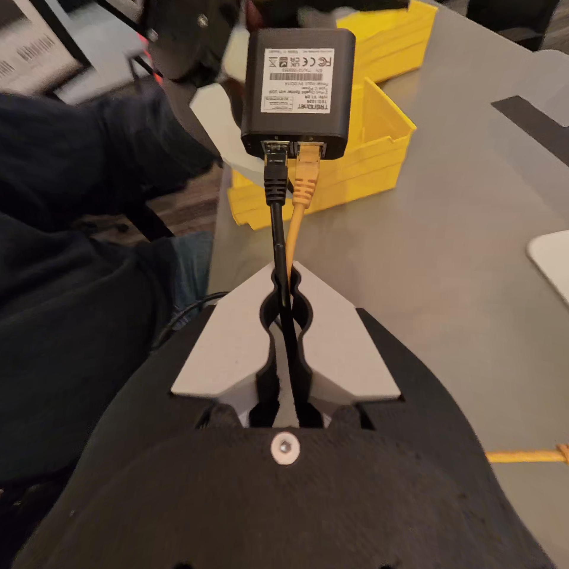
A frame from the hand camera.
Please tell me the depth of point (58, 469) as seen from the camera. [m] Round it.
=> 0.23
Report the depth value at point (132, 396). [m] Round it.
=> 0.06
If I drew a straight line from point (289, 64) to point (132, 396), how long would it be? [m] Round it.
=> 0.14
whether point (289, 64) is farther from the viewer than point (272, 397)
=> No
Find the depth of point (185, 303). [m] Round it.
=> 0.41
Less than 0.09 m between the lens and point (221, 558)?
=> Yes
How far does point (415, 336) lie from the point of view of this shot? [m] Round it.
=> 0.29
